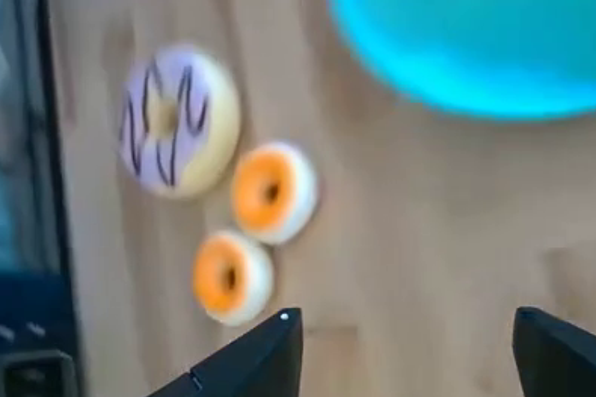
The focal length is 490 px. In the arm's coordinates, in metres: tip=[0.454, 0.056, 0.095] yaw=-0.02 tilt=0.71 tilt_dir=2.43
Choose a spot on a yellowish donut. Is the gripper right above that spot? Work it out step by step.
Yellowish donut: at (181, 103)
Spot straight below the gripper: (535, 314)
Error right in the image ≈ -0.167 m
Error up in the image ≈ 0.105 m
Image right, in the arm's axes = (cos(yaw), sin(yaw)) = (cos(-0.02), sin(-0.02)) = (1.000, -0.020)
Image up, in the arm's axes = (-sin(yaw), cos(yaw)) = (0.020, 1.000)
Move = error right × image right + error up × image up = -0.167 × (1.000, -0.020) + 0.105 × (0.020, 1.000) = (-0.165, 0.108) m
New position = tip + move = (0.454, 0.056) + (-0.165, 0.108) = (0.289, 0.164) m
Length of the move = √((-0.165)² + 0.108²) = 0.197 m
Lined up (within 0.02 m)? 0.197 ≥ 0.02, so no
